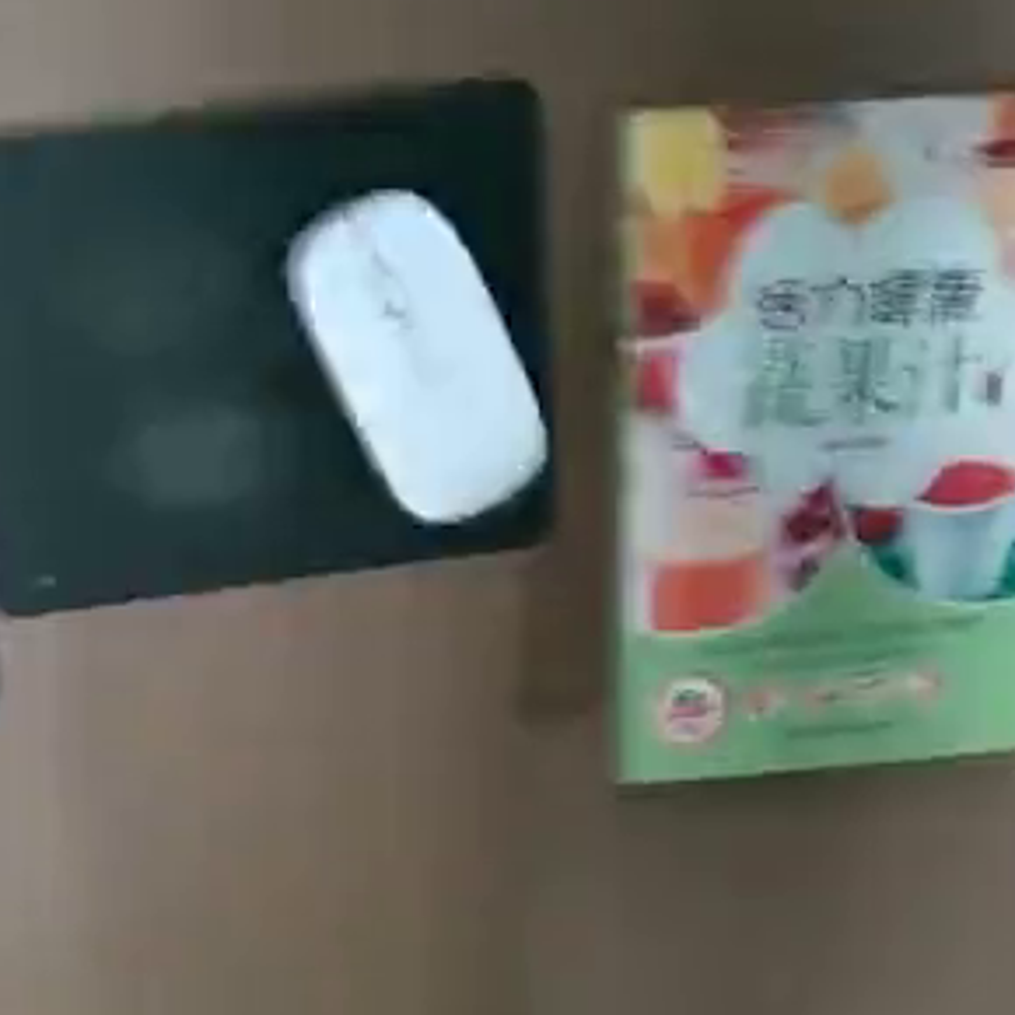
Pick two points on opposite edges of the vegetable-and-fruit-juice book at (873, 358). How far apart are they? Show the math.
Physical size ≈ 24.3 cm
Opposite edges: (868, 761), (877, 103)
Apparent size = √((877 − 868)² + (761 − 103)²) = 658 px
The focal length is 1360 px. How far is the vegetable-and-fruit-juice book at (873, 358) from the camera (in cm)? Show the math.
Distance = focal length × physical size ÷ apparent size = 1360 × 24.3 ÷ 658 = 50.2 cm
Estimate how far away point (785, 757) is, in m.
0.534
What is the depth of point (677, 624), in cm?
50.6
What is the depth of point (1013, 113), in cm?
46.5
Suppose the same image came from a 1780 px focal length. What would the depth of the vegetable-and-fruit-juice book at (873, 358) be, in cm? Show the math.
Distance = focal length × physical size ÷ apparent size = 1780 × 24.3 ÷ 658 = 65.7 cm
